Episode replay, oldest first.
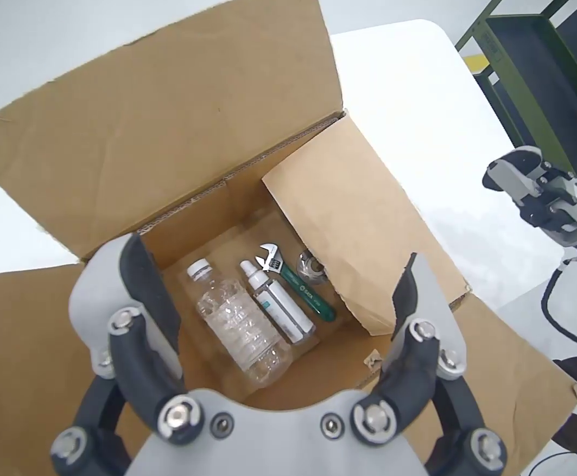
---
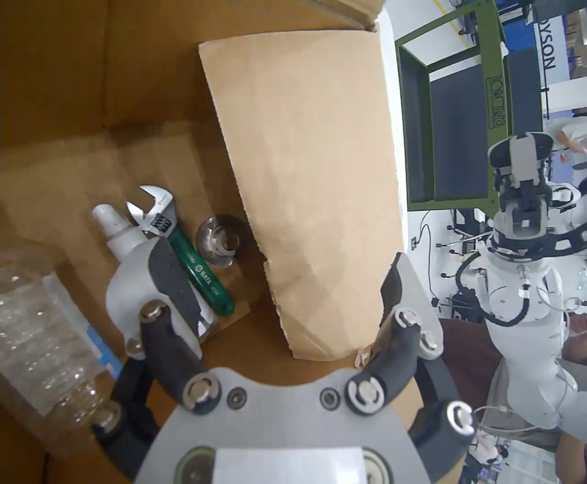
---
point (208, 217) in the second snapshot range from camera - 22.9 centimetres
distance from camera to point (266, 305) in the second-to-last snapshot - 34.7 centimetres
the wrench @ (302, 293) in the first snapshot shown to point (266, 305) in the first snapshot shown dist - 5.3 centimetres
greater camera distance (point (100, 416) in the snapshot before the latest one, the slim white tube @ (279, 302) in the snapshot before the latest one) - the slim white tube @ (279, 302) in the snapshot before the latest one
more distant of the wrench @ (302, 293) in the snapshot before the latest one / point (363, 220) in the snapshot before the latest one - the wrench @ (302, 293) in the snapshot before the latest one
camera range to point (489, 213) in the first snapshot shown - 47.8 centimetres
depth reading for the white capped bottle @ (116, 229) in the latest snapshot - 15.5 centimetres
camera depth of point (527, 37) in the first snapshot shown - 86.0 centimetres
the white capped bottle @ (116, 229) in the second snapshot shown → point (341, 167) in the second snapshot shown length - 16.9 centimetres
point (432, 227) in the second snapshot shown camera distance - 244.8 centimetres
